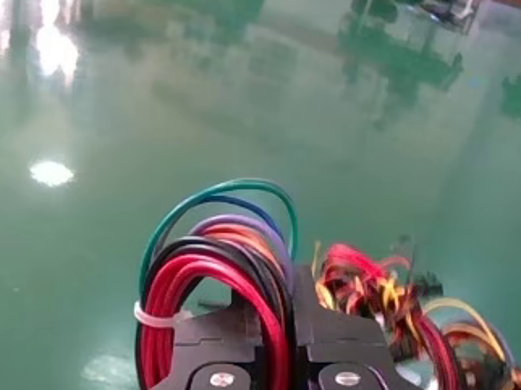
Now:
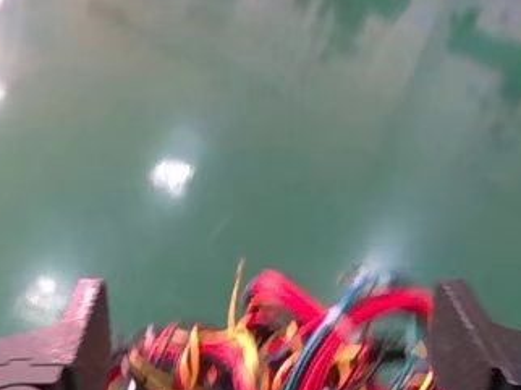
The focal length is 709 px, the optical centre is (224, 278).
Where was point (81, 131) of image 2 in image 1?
[152, 198]
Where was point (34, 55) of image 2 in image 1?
[108, 132]
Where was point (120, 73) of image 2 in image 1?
[186, 145]
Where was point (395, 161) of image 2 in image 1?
[451, 218]
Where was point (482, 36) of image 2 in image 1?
out of view
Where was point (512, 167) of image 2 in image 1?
out of view
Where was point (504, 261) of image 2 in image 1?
out of view
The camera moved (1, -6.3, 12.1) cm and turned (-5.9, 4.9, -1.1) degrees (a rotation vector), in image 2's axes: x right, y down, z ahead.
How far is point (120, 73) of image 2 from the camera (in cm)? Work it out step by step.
Match in image 1: (186, 145)
Lens distortion: small
With the camera's turn undone = (186, 145) rotated by (5.9, -4.9, 1.1) degrees = (126, 65)
Parallax in y = 65 - 73 = -8 px, too small to triangulate
Depth ≈ 274.0 cm
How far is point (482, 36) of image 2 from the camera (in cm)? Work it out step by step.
Match in image 1: out of view, so can't triangulate
Depth ≈ 466.5 cm
